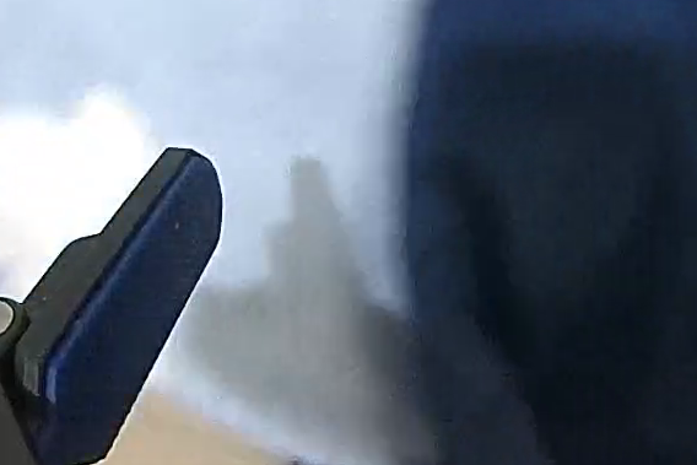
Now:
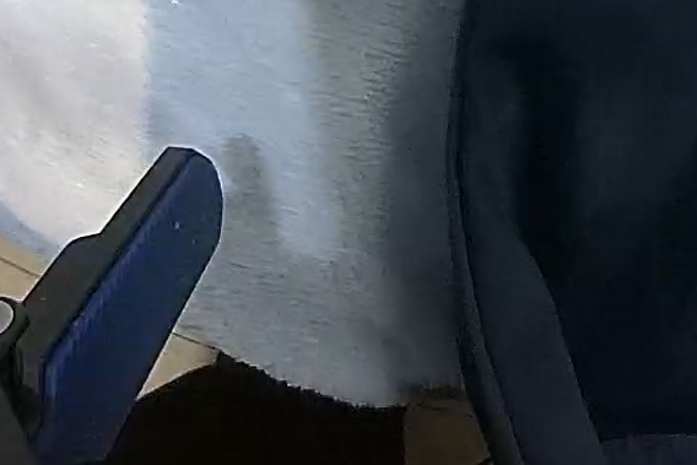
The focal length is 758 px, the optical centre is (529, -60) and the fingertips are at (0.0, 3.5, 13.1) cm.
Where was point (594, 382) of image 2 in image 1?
[567, 450]
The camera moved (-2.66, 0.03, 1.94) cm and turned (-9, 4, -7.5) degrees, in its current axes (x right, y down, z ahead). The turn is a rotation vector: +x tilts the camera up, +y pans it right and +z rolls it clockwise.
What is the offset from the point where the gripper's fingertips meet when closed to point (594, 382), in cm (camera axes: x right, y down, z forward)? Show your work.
Same point in image 1: (567, 450)
Lens distortion: too large to triangulate
Depth by eye ~ 11.0 cm
Right of the camera ~ 1.1 cm
Down from the camera ~ 7.3 cm
From the fingertips = (right, down, depth) - fingertips = (1.1, 7.3, 11.0) - (0.0, 3.5, 13.1) = (1.1, 3.8, -2.1) cm
Is that point where the fingertips would close? no
